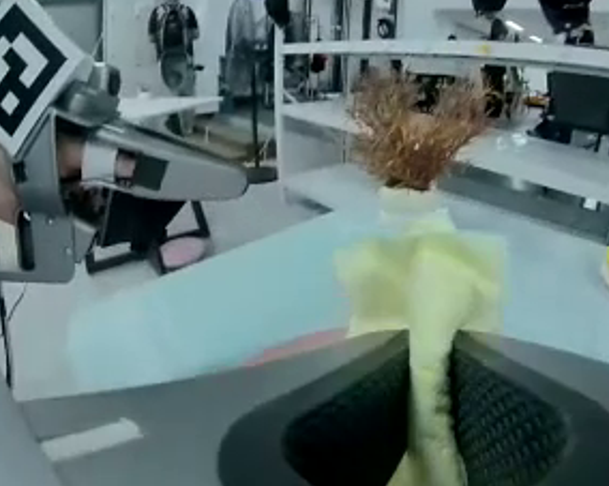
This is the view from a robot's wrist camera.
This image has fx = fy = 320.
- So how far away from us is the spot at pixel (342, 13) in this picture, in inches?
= 197.4
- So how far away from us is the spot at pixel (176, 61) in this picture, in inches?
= 133.7
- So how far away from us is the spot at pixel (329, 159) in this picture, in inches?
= 104.0
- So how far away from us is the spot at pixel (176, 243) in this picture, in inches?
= 71.0
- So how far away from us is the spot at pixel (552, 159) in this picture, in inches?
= 36.0
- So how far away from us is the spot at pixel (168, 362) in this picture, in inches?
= 13.3
